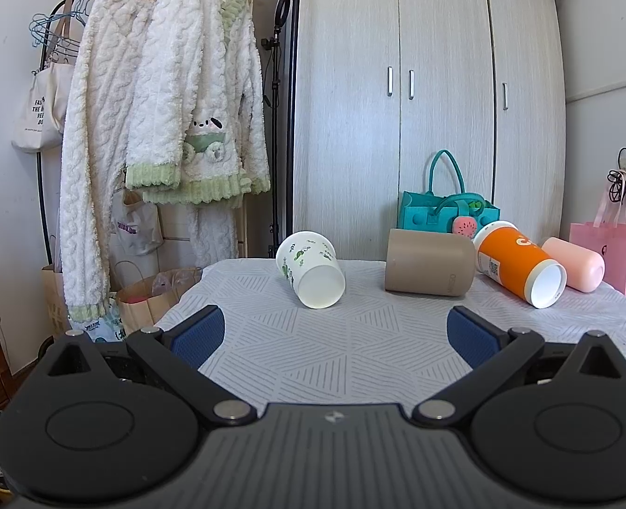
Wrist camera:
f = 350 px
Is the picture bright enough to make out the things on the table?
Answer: Yes, the scene is well lit and the things on the table are clearly visible.
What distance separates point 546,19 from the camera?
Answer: 89 centimeters.
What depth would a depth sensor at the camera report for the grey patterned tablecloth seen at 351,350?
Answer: 28 centimeters.
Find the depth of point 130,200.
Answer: 113 centimeters.
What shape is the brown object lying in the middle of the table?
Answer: It is roughly a cylinder lying on its side.
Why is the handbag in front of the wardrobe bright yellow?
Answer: It isn't yellow; it's teal.
